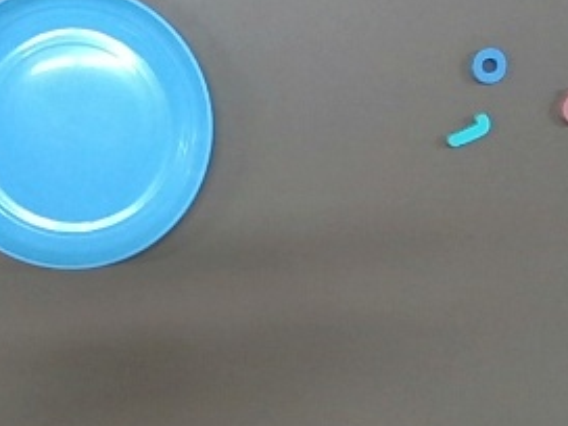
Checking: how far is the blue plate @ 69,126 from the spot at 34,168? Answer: Approx. 3.9 cm
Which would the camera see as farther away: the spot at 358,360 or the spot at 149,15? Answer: The spot at 358,360
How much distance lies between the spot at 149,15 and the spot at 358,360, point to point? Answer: Approx. 29.7 cm
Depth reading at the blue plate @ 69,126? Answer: Approx. 56.0 cm
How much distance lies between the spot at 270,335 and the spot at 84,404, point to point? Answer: Approx. 14.8 cm
